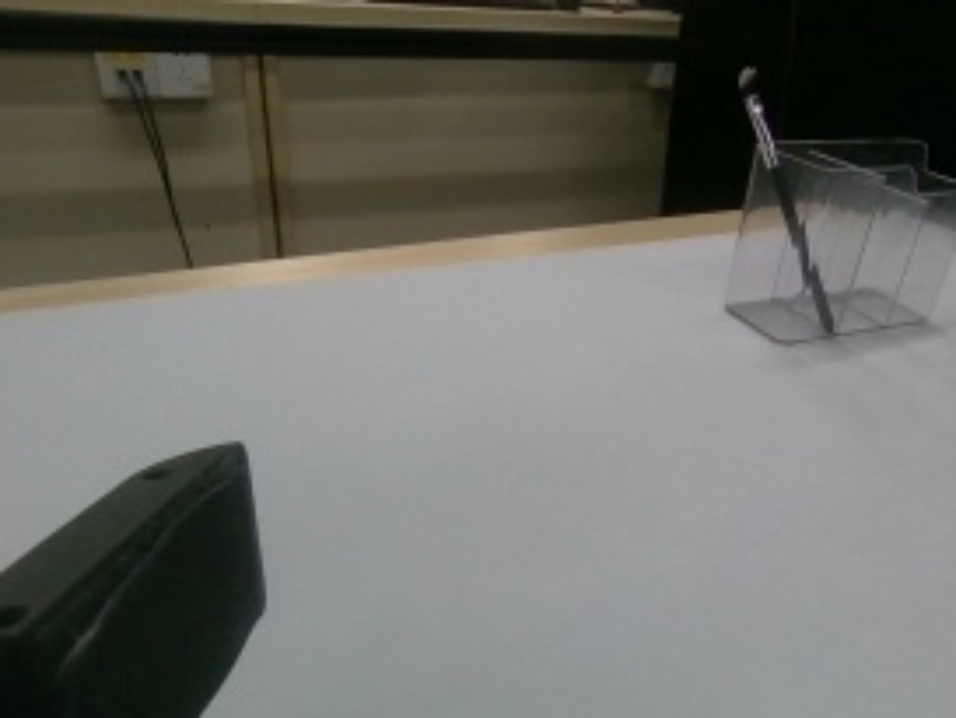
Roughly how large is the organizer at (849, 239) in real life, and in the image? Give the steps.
Actual size ≈ 12.0 cm
Edges: (837, 333), (867, 143)
Apparent size = √((867 - 837)² + (333 - 143)²) = 192 px
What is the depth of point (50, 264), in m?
1.326
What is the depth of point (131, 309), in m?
0.408
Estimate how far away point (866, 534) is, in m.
0.296
